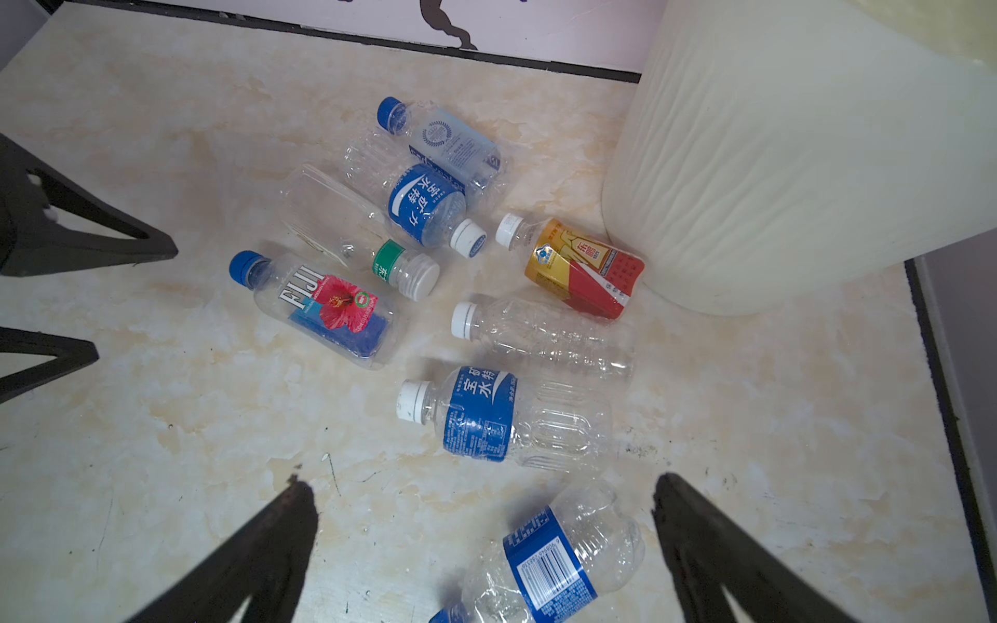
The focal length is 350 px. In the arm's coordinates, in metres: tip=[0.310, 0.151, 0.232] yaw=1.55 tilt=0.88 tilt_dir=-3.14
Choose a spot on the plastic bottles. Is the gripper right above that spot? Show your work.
Plastic bottles: at (481, 416)
Spot straight below the gripper: (487, 469)
Error right in the image ≈ -0.004 m
Error up in the image ≈ 0.035 m
Image right, in the arm's axes = (cos(yaw), sin(yaw)) = (cos(1.55), sin(1.55)) = (0.021, 1.000)
Image up, in the arm's axes = (-sin(yaw), cos(yaw)) = (-1.000, 0.021)
Move = error right × image right + error up × image up = -0.004 × (0.021, 1.000) + 0.035 × (-1.000, 0.021) = (-0.035, -0.003) m
Target = tip + move = (0.310, 0.151) + (-0.035, -0.003) = (0.275, 0.148) m
Distance to move = √((-0.035)² + (-0.003)²) = 0.035 m
Lined up (within 0.02 m)? 0.035 ≥ 0.02, so no
